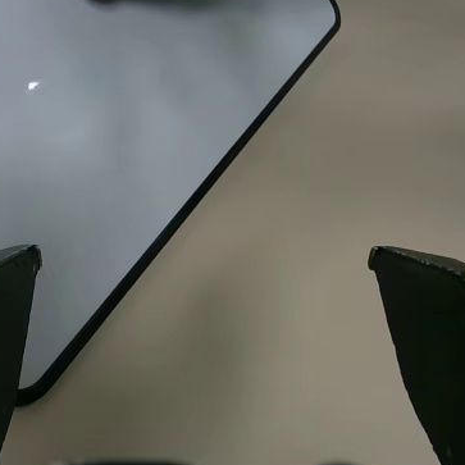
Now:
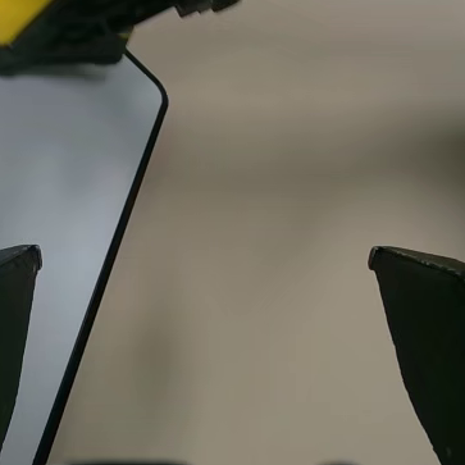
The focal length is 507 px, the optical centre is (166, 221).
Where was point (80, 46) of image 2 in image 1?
moved
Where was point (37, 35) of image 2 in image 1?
moved
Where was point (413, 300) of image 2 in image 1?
on the gripper
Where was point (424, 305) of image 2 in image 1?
on the gripper
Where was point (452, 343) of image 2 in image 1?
on the gripper
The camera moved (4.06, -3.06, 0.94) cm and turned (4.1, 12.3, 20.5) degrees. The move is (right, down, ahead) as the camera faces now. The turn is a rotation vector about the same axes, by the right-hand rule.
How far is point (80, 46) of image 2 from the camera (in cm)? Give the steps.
Same point in image 1: it moved, so can't triangulate
Depth ≈ 20.1 cm
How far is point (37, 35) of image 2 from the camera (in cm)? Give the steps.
Same point in image 1: it moved, so can't triangulate
Depth ≈ 19.2 cm
